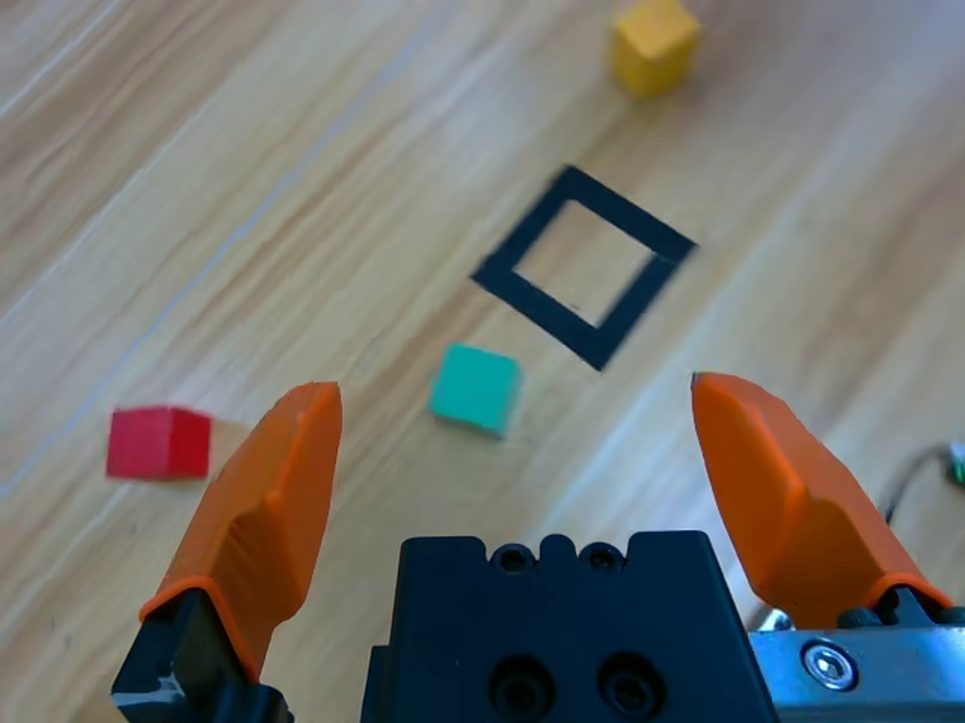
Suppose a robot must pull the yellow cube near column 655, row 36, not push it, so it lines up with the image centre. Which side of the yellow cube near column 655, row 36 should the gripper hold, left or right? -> left
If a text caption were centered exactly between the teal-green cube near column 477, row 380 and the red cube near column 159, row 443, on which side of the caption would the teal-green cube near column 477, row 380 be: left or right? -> right
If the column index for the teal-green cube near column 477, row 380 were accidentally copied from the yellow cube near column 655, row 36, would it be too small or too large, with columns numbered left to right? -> too large
